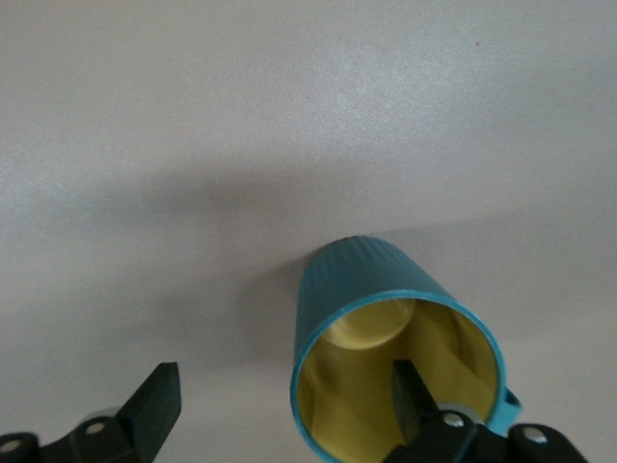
### Can the camera see the cup right now? Answer yes or no.
yes

